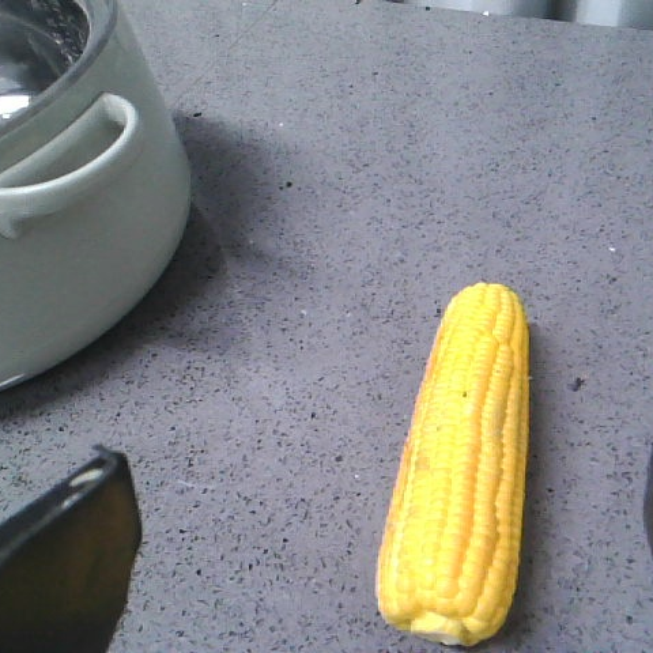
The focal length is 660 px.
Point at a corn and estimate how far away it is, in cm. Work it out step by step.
Location: (471, 450)
Opposite edges: (402, 454), (527, 471)
Span in pixels = √((527 - 402)² + (471 - 454)²) = 126 px
True span ≈ 4.8 cm
Depth = focal length × true span / span in pixels = 660 × 4.8 / 126 = 25.1 cm
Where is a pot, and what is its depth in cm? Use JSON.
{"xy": [42, 257], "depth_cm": 28.4}
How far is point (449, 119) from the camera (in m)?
0.47
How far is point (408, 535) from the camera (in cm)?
23.5
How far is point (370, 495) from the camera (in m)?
0.29
